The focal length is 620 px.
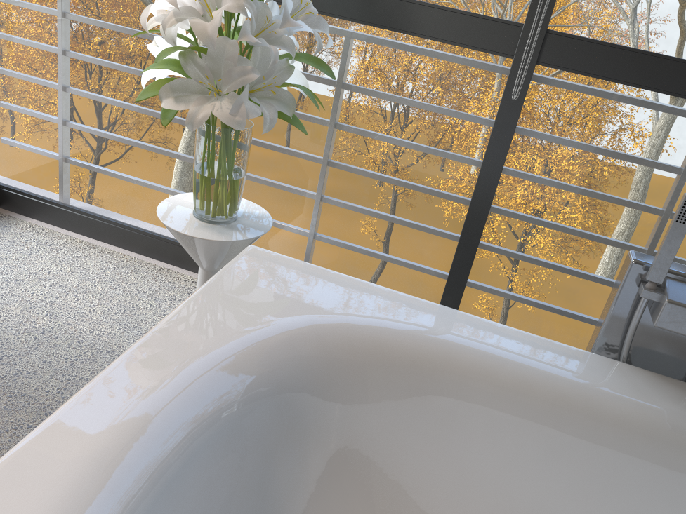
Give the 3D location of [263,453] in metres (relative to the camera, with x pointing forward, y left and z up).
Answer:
(1.14, 0.14, -0.36)

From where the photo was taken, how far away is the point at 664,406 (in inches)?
48.0

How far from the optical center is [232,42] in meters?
1.34

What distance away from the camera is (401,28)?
1.77m

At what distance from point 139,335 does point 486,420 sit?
44.8 inches

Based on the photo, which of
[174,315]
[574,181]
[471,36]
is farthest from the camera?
[574,181]

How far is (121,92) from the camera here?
31.4 meters

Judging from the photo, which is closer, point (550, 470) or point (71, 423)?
point (71, 423)

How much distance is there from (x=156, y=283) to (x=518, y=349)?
4.50ft

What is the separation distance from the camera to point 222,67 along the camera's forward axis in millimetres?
1364

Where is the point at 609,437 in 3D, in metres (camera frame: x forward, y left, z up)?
(1.20, -0.51, -0.34)

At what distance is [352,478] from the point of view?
1248 mm

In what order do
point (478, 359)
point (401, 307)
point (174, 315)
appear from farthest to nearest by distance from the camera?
1. point (401, 307)
2. point (478, 359)
3. point (174, 315)

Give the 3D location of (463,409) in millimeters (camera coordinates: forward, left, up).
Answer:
(1252, -241, -305)

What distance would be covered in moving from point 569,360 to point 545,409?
136 mm

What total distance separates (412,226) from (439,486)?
12.9 feet

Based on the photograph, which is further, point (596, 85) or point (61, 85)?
point (596, 85)

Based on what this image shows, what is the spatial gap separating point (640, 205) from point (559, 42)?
327cm

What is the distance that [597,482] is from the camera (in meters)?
1.21

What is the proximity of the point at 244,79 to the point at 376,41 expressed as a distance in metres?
4.13

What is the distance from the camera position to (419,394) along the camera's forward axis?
1.26 meters

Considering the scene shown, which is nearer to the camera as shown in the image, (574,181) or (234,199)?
(234,199)

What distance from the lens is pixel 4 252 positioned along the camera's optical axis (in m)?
2.20
